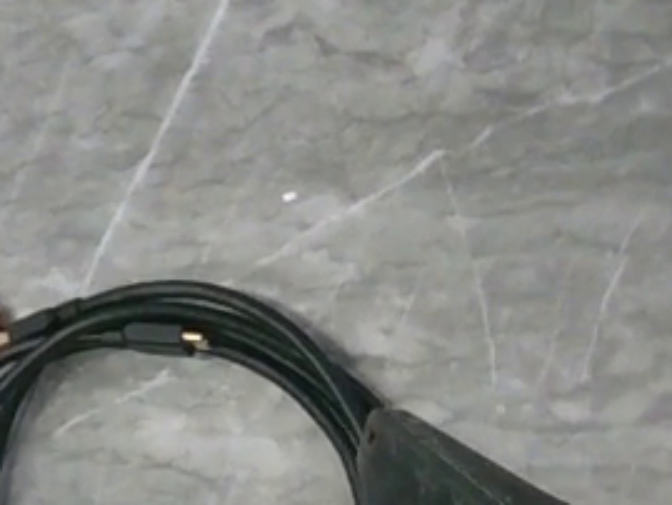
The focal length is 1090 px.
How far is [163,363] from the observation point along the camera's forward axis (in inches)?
13.51

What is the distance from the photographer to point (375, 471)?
0.478ft

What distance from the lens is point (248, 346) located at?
329mm

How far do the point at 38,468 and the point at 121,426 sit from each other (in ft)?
0.11

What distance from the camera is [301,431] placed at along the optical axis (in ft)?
1.08

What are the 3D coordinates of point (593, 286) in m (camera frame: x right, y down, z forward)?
(0.067, 0.010, 0.318)

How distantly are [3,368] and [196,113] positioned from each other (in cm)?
10.4

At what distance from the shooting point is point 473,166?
1.082 ft

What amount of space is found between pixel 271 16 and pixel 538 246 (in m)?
0.11

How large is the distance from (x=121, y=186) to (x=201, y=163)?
0.03m

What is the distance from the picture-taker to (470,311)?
1.065ft

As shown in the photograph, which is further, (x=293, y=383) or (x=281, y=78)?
(x=281, y=78)

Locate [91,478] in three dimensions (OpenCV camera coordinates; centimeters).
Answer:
(-7.9, 7.4, 34.3)

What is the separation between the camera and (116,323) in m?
0.33

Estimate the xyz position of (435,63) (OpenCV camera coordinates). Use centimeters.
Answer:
(2.7, -5.5, 33.5)

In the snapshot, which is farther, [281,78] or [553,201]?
[281,78]

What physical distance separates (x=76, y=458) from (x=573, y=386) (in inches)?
6.01

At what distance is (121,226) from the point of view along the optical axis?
0.35 metres

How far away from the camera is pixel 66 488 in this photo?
0.34 m

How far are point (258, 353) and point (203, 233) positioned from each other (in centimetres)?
4.4
